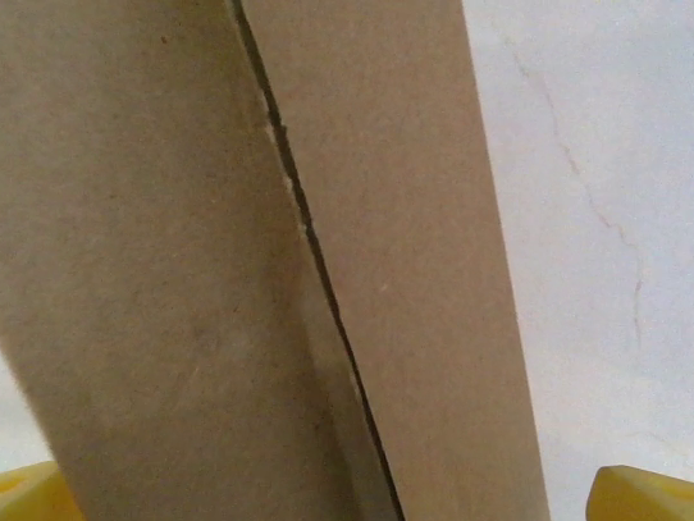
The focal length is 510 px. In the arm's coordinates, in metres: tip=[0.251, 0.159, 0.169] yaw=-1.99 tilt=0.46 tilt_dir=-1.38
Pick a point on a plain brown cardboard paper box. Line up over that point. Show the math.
Plain brown cardboard paper box: at (110, 199)
Going straight down, the gripper lands at: (212, 314)
Gap right in the image ≈ -0.035 m
Gap up in the image ≈ 0.052 m
Image right, in the arm's axes = (cos(yaw), sin(yaw)) = (cos(-1.99), sin(-1.99)) = (-0.407, -0.913)
Image up, in the arm's axes = (-sin(yaw), cos(yaw)) = (0.913, -0.407)
Move = gap right × image right + gap up × image up = -0.035 × (-0.407, -0.913) + 0.052 × (0.913, -0.407) = (0.062, 0.011) m
New position = tip + move = (0.251, 0.159) + (0.062, 0.011) = (0.313, 0.170) m
Distance to move = √(0.062² + 0.011²) = 0.063 m
Lined up to begin with (within 0.02 m)? 0.063 ≥ 0.02, so no
